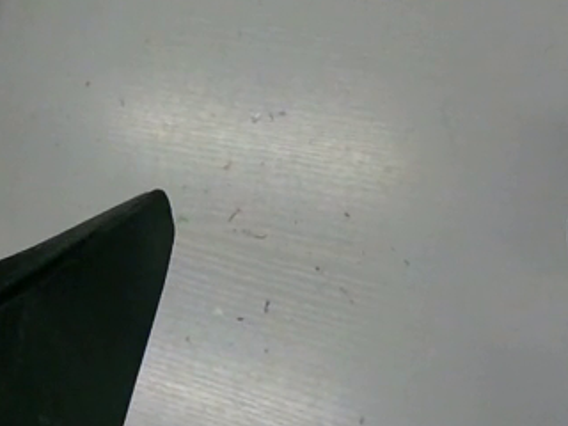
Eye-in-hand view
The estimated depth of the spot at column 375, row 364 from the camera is 35.8 cm.
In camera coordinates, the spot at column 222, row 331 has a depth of 38.6 cm.
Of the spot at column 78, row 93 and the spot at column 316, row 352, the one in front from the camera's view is the spot at column 316, row 352.
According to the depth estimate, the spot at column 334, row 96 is 37.6 cm from the camera.
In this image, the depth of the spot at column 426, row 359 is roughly 34.9 cm.
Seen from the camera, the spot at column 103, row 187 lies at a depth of 41.7 cm.
